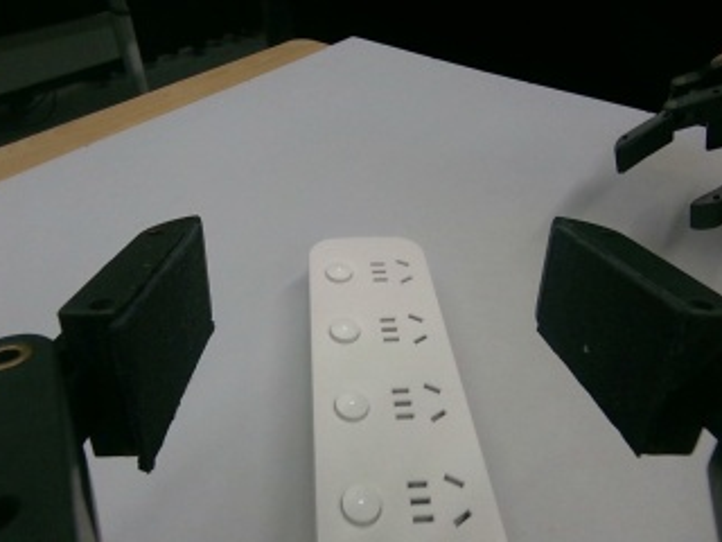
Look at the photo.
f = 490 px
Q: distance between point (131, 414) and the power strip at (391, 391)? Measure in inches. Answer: 6.1 inches
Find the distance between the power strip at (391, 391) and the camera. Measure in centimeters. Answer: 21.9 centimeters
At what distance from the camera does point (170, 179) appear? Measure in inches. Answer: 15.6 inches
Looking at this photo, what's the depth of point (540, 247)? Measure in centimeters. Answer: 35.0 centimeters
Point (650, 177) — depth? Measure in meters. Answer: 0.425 meters
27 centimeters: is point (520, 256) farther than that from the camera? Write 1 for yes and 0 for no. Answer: 1
